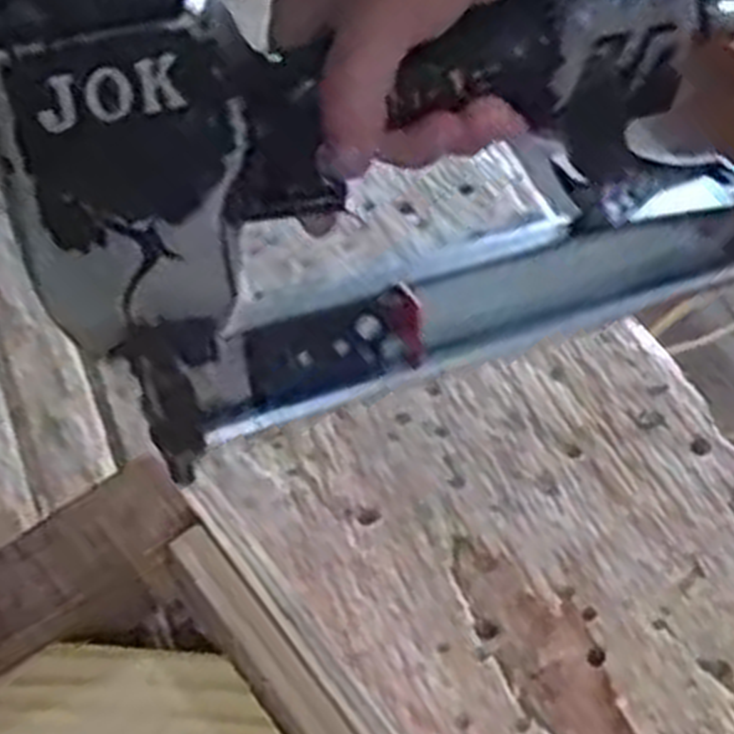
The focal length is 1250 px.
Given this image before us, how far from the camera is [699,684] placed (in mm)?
490

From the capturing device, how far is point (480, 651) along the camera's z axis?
51.4 centimetres

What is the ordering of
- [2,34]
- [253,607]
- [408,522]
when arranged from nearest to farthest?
1. [2,34]
2. [253,607]
3. [408,522]

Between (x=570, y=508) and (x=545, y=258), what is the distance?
0.380ft

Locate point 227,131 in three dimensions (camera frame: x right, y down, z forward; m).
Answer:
(-0.044, -0.074, 0.391)

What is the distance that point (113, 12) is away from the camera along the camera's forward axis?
35.9cm

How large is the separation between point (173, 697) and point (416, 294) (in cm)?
17.5

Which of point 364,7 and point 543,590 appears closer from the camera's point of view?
point 364,7

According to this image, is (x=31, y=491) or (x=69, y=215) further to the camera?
(x=31, y=491)

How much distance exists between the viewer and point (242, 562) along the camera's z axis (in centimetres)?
51.1

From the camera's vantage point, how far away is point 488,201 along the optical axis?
2.166ft

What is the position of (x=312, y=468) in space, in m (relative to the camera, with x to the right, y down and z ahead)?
(-0.024, 0.045, 0.581)

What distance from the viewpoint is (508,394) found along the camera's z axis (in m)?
0.585

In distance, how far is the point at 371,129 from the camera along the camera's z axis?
0.417 metres

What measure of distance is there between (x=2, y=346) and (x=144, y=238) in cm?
28.9

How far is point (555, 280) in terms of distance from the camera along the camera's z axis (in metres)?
0.512

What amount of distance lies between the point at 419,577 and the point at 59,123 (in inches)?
10.31

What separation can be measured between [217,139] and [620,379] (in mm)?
268

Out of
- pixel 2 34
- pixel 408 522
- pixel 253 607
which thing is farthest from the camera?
pixel 408 522

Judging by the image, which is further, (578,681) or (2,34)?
(578,681)

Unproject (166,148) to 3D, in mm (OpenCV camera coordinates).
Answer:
(-61, -67, 385)

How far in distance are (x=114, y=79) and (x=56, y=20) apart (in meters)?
0.023

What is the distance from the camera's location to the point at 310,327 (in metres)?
0.484
